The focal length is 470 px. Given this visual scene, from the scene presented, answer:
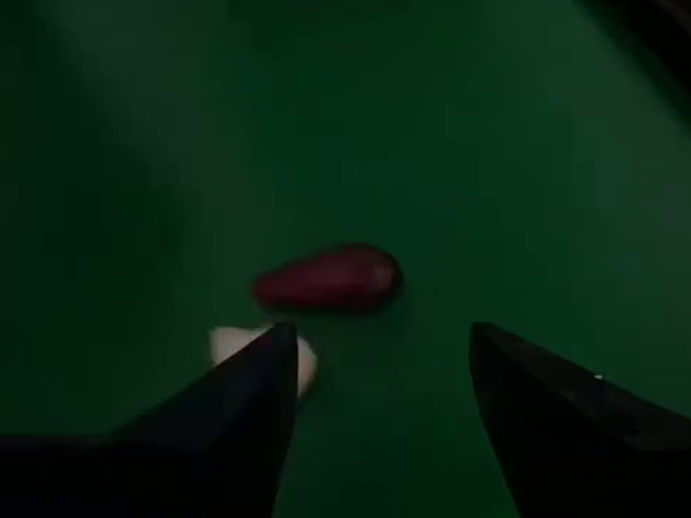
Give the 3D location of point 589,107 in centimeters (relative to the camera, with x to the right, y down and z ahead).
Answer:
(11.4, -7.1, 21.8)

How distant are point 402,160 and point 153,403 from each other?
14.5 cm

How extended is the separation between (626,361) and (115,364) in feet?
0.65

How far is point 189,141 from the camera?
0.22 m

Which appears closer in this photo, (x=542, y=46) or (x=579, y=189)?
(x=579, y=189)

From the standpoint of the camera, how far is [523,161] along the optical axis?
8.23 inches

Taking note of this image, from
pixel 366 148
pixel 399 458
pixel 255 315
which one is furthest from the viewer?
pixel 366 148

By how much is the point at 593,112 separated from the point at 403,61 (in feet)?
0.30

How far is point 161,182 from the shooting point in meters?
0.21

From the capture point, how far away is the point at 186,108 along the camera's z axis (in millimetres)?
227

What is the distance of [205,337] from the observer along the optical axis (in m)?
0.19

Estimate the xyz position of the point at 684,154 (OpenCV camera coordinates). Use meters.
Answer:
(0.151, -0.046, 0.207)

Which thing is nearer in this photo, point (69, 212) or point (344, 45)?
point (69, 212)

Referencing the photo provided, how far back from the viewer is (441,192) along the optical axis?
20.5cm

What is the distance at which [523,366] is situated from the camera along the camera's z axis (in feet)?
0.27

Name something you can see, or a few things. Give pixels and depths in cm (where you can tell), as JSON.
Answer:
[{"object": "garlic", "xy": [241, 346]}, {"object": "eggplant", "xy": [328, 276], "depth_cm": 17.4}]

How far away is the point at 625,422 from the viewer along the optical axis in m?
0.06

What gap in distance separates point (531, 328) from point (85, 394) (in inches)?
6.90
